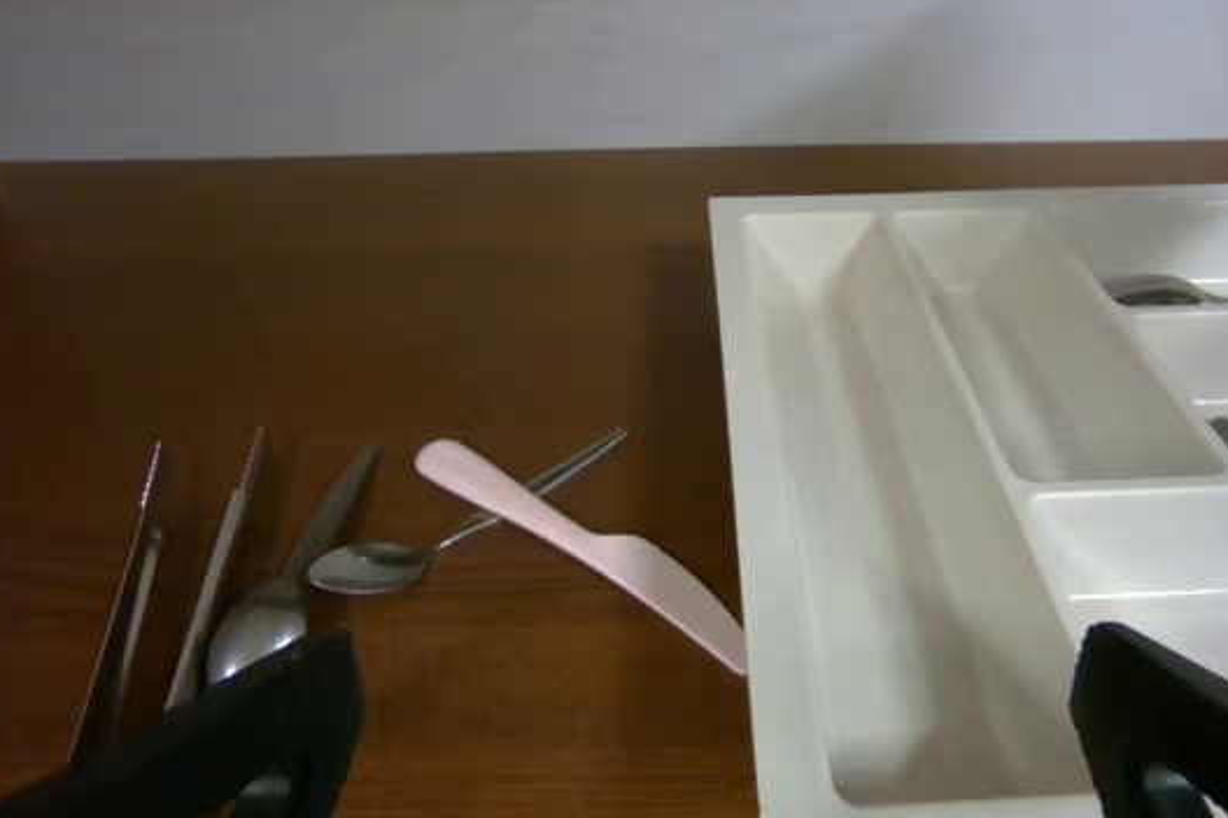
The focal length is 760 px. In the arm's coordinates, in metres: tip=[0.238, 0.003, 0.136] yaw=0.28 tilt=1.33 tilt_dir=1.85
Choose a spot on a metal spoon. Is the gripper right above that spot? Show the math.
Metal spoon: at (364, 569)
Spot straight below the gripper: below the picture
Offset right in the picture: about -0.133 m
Offset up in the picture: about 0.121 m
Picture right, in the arm's axes = (cos(yaw), sin(yaw)) = (cos(0.28), sin(0.28)) = (0.961, 0.276)
Picture up, in the arm's axes = (-sin(yaw), cos(yaw)) = (-0.276, 0.961)
Move = offset right * picture right + offset up * picture up = -0.133 * (0.961, 0.276) + 0.121 * (-0.276, 0.961) = (-0.161, 0.080) m
Target = tip + move = (0.238, 0.003) + (-0.161, 0.080) = (0.077, 0.083) m
Distance to move = sqrt((-0.161)^2 + 0.080^2) = 0.180 m
Lined up (within 0.02 m)? 0.180 >= 0.02, so no
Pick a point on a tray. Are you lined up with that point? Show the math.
Tray: at (996, 492)
Spot straight below the gripper: below the picture
Offset right in the picture: about 0.095 m
Offset up in the picture: about 0.128 m
Picture right, in the arm's axes = (cos(yaw), sin(yaw)) = (cos(0.28), sin(0.28)) = (0.961, 0.276)
Picture up, in the arm's axes = (-sin(yaw), cos(yaw)) = (-0.276, 0.961)
Move = offset right * picture right + offset up * picture up = 0.095 * (0.961, 0.276) + 0.128 * (-0.276, 0.961) = (0.056, 0.149) m
Target = tip + move = (0.238, 0.003) + (0.056, 0.149) = (0.294, 0.152) m
Distance to move = sqrt(0.056^2 + 0.149^2) = 0.159 m
Lined up (within 0.02 m)? 0.159 >= 0.02, so no
